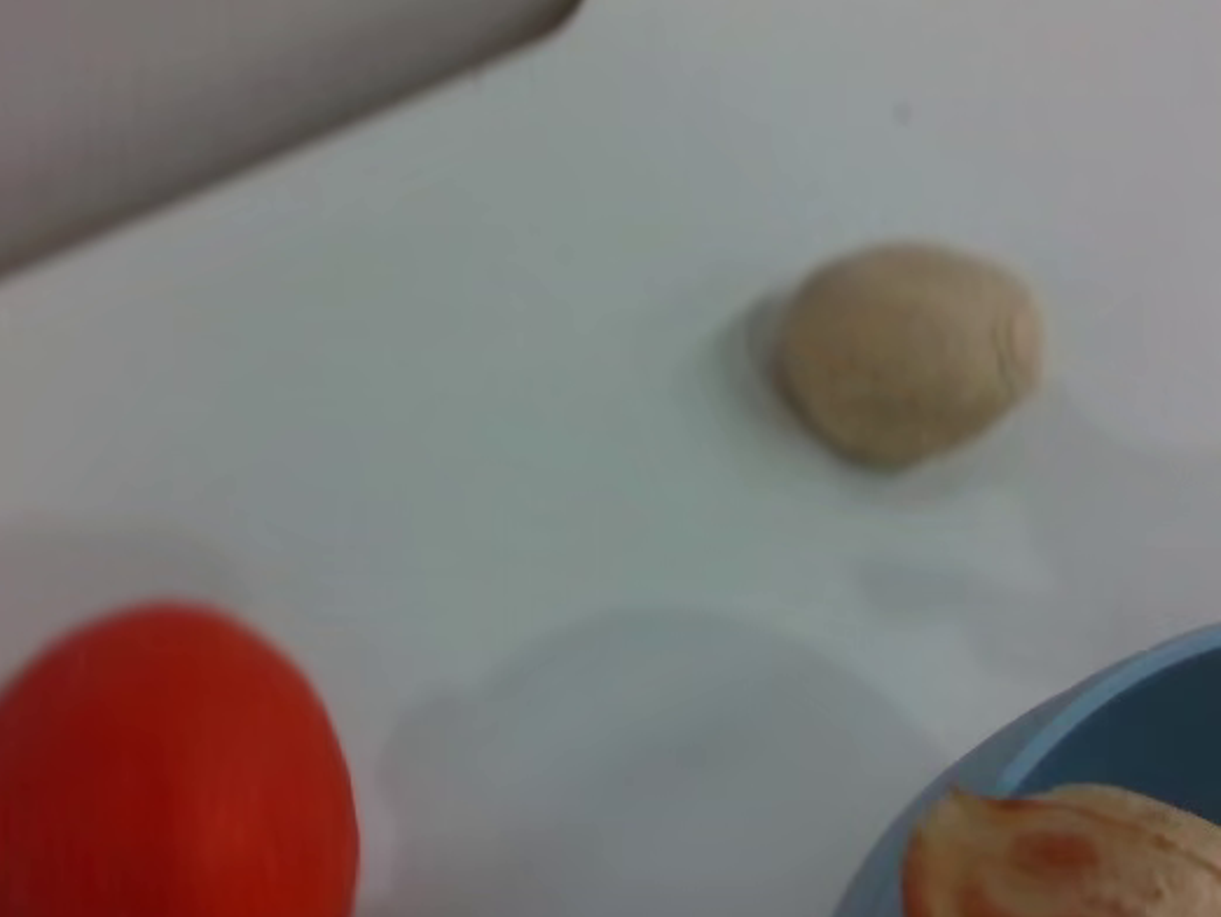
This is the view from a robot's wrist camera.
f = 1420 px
Question: What distance is the red fruit at [132, 847] from the camera at? In cm, please. Number only.
Answer: 24.2

Question: How wide does the small beige ball at [911, 345] measure? In cm, please. Number only.
Answer: 6.4

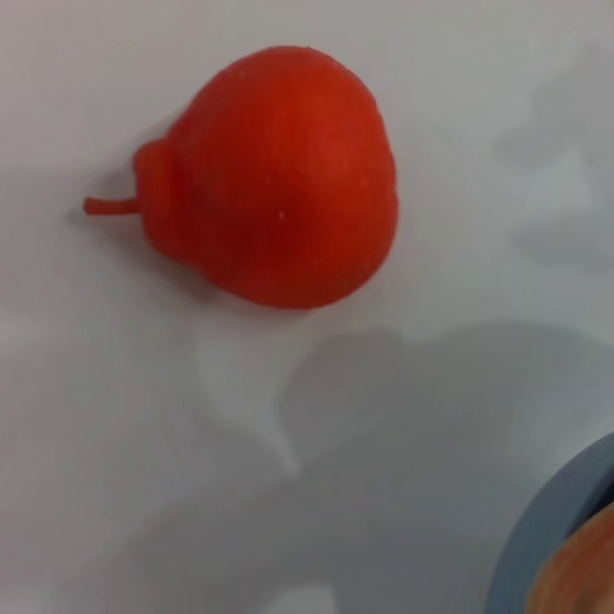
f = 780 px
Question: What distance is the red fruit at [265, 191] from the camera at? In cm, please. Number only.
Answer: 22.9

Question: How wide does the red fruit at [265, 191] measure? In cm, please. Number only.
Answer: 7.9

